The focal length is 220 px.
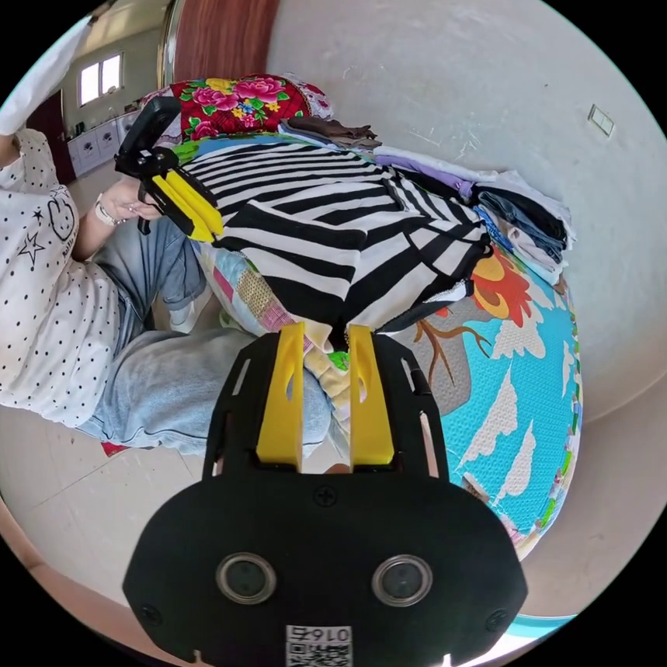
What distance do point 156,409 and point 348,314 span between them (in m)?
0.317

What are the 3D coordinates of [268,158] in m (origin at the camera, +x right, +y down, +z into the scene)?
(-0.214, -0.585, 0.571)

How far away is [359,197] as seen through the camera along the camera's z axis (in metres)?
0.449

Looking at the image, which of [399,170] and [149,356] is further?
[399,170]

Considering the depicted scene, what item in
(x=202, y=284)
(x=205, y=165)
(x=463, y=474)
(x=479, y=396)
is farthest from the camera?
(x=202, y=284)

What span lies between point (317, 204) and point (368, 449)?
17.52 inches

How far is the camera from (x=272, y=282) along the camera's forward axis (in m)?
0.246

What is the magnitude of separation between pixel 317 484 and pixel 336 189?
0.548 meters

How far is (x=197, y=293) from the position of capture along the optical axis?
0.883 metres

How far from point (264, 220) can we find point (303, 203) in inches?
4.17

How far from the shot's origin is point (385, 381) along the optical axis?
0.083 meters

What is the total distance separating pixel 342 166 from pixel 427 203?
12.87 inches

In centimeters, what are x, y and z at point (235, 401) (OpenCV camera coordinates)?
(-3.5, 2.5, 7.2)

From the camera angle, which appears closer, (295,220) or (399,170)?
(295,220)

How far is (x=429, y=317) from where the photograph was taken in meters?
0.267

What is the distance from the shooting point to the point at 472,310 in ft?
0.969

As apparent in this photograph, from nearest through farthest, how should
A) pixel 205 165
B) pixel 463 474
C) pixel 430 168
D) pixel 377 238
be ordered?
pixel 463 474, pixel 377 238, pixel 205 165, pixel 430 168

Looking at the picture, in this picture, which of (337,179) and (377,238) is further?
(337,179)

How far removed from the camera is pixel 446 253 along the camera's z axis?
1.227ft

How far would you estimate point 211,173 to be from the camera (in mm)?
464

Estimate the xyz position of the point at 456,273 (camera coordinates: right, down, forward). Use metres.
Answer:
(0.214, -0.102, 0.338)

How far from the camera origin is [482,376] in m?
0.233

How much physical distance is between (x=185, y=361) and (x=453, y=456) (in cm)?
39.1
